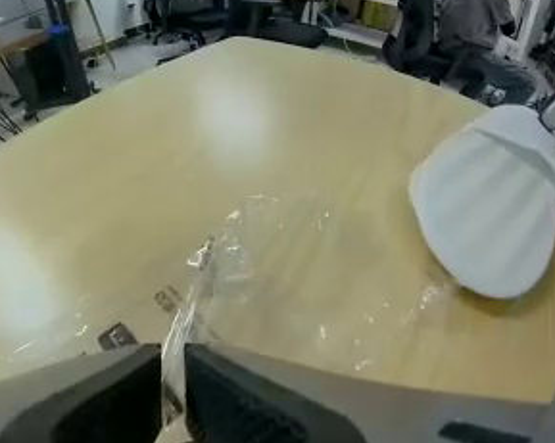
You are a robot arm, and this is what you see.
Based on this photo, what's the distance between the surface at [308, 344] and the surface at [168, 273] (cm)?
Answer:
8.5 cm
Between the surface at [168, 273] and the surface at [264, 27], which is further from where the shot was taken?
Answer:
The surface at [264, 27]
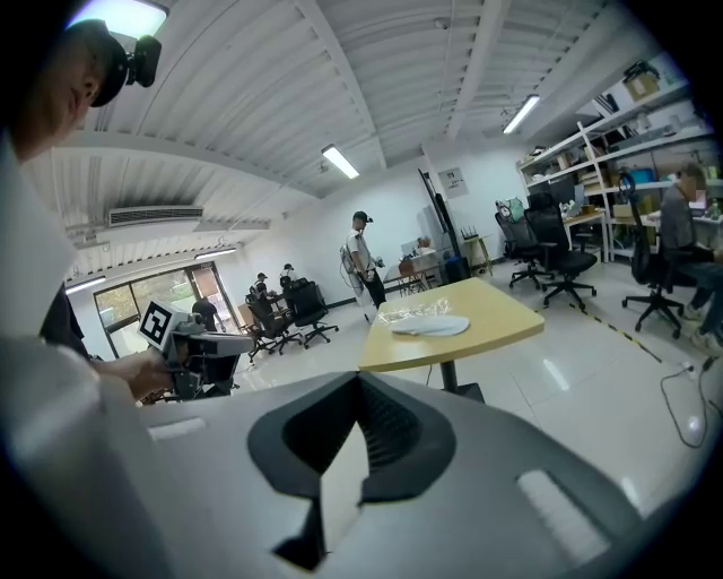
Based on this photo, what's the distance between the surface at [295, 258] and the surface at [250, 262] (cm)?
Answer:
184.9 cm
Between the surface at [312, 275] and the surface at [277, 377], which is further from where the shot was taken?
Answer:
The surface at [312, 275]
